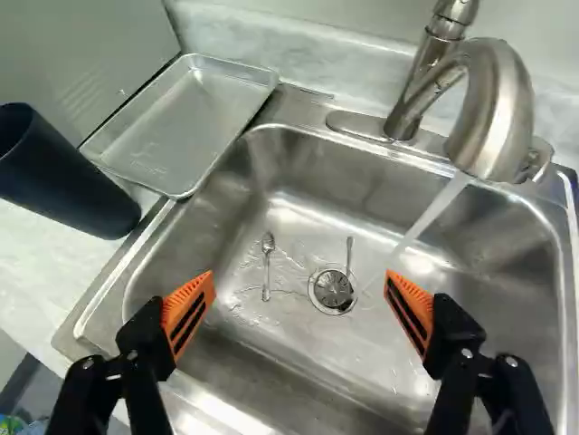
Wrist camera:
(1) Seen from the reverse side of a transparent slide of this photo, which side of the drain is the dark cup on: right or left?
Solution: right
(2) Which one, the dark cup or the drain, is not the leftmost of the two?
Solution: the drain
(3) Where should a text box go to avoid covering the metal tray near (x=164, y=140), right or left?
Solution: right
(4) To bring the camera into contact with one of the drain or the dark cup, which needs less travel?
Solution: the dark cup
